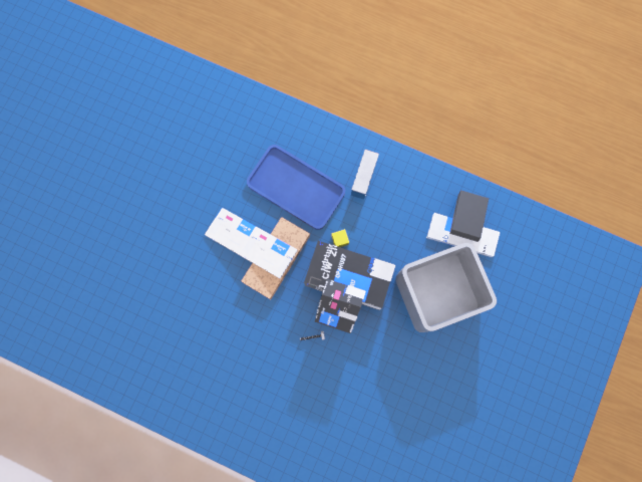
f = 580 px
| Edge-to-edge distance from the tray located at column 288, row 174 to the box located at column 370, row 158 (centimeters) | 1.0 cm |
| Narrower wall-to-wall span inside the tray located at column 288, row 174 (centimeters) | 8.1 cm |
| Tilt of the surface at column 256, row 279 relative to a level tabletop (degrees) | 0° |
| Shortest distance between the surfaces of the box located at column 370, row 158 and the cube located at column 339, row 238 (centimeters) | 6.6 cm |
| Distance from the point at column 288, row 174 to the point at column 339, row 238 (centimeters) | 15.0 cm |
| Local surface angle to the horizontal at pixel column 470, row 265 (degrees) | 90° |
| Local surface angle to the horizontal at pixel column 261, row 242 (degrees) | 12° |
